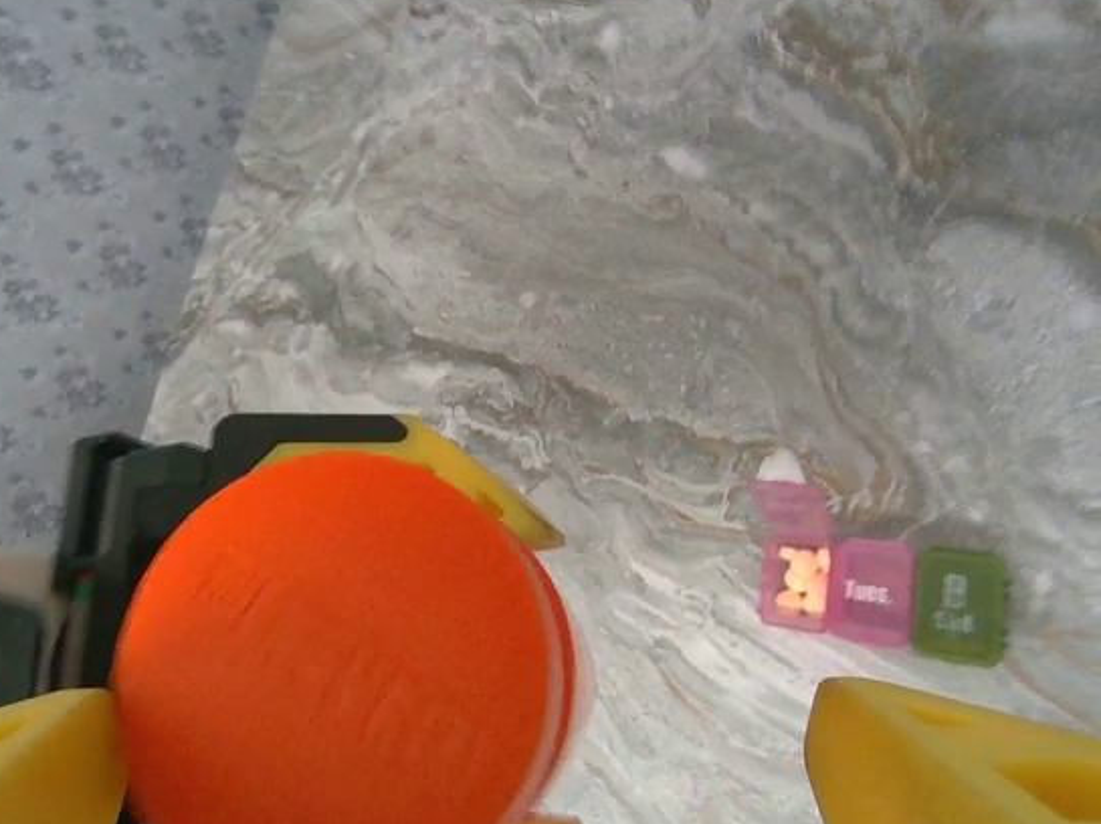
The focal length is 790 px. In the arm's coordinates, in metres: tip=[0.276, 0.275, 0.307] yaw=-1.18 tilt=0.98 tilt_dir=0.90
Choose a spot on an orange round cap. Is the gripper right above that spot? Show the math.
Orange round cap: at (340, 681)
Going straight down, the gripper lands at: (466, 723)
Error right in the image ≈ -0.002 m
Error up in the image ≈ 0.004 m
Image right, in the arm's axes = (cos(yaw), sin(yaw)) = (cos(-1.18), sin(-1.18)) = (0.381, -0.925)
Image up, in the arm's axes = (-sin(yaw), cos(yaw)) = (0.925, 0.381)
Move = error right × image right + error up × image up = -0.002 × (0.381, -0.925) + 0.004 × (0.925, 0.381) = (0.003, 0.003) m
New position = tip + move = (0.276, 0.275) + (0.003, 0.003) = (0.279, 0.278) m
Length of the move = √(0.003² + 0.003²) = 0.004 m
Lined up (within 0.02 m)? 0.004 < 0.02, so yes
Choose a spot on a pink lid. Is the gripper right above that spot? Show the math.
Pink lid: at (869, 590)
Going straight down, the gripper lands at: (466, 723)
Error right in the image ≈ 0.003 m
Error up in the image ≈ 0.047 m
Image right, in the arm's axes = (cos(yaw), sin(yaw)) = (cos(-1.18), sin(-1.18)) = (0.381, -0.925)
Image up, in the arm's axes = (-sin(yaw), cos(yaw)) = (0.925, 0.381)
Move = error right × image right + error up × image up = 0.003 × (0.381, -0.925) + 0.047 × (0.925, 0.381) = (0.045, 0.015) m
New position = tip + move = (0.276, 0.275) + (0.045, 0.015) = (0.321, 0.290) m
Length of the move = √(0.045² + 0.015²) = 0.047 m
Lined up (within 0.02 m)? 0.047 ≥ 0.02, so no
